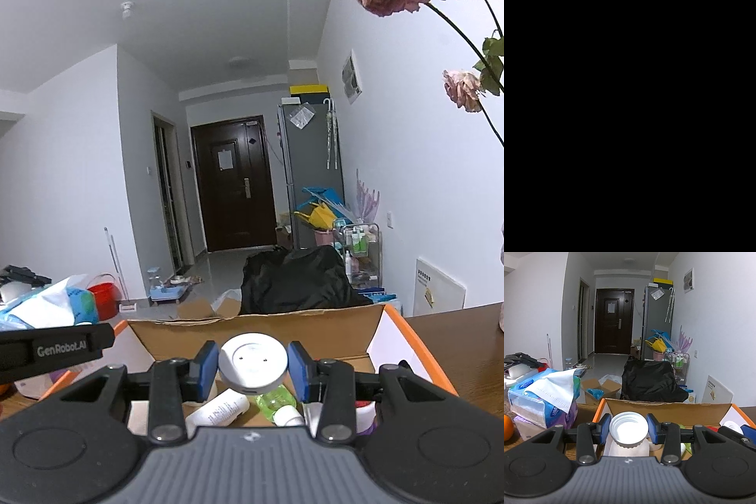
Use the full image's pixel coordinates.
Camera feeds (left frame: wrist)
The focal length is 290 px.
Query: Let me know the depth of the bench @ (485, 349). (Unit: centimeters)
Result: 26.4 centimeters
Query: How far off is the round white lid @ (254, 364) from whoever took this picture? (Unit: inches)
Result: 4.9 inches
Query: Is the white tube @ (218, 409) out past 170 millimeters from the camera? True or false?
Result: true
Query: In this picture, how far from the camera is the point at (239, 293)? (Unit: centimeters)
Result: 222.5 centimeters
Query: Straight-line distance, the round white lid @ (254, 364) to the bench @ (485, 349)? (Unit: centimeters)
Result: 33.8 centimeters
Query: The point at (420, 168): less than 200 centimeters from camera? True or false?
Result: true
